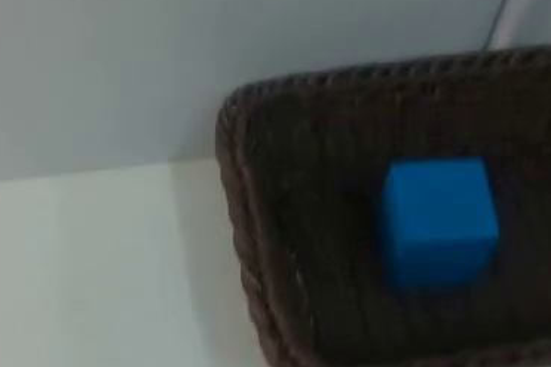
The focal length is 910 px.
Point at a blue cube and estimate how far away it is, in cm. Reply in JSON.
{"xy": [438, 222], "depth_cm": 46.1}
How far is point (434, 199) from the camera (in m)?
0.47
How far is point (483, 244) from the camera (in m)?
0.47
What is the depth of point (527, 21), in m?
0.51
